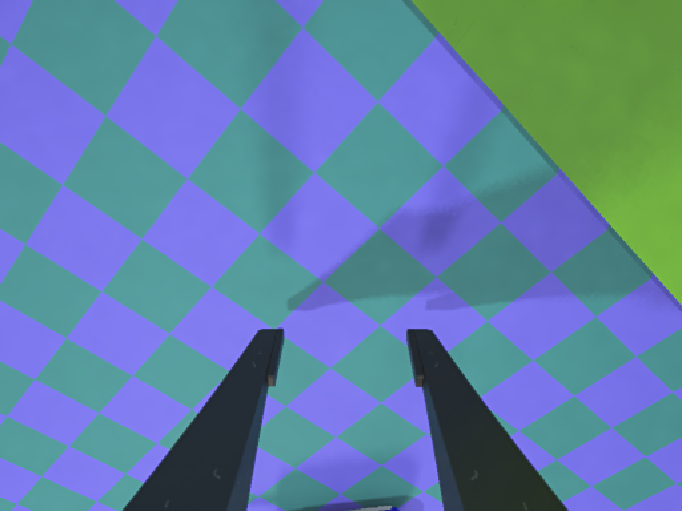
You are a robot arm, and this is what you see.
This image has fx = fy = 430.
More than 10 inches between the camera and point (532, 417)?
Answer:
Nope
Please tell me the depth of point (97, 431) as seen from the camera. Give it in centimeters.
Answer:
19.4
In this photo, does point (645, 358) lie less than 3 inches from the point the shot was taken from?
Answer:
Nope
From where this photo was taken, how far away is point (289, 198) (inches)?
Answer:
5.6
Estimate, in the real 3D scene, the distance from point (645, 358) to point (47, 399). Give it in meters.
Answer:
0.252
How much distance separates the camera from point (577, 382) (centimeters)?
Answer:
18.0
